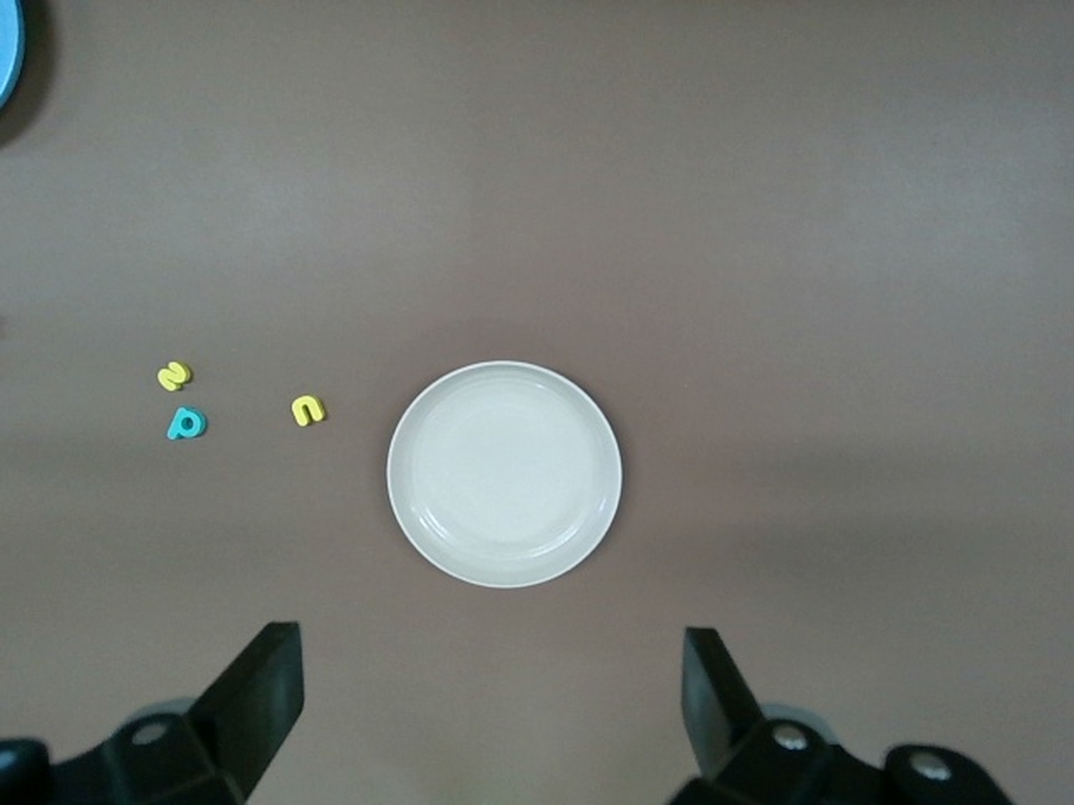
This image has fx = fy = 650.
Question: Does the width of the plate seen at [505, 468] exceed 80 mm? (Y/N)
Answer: Y.

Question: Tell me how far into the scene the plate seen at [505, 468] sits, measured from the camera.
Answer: About 56.7 cm.

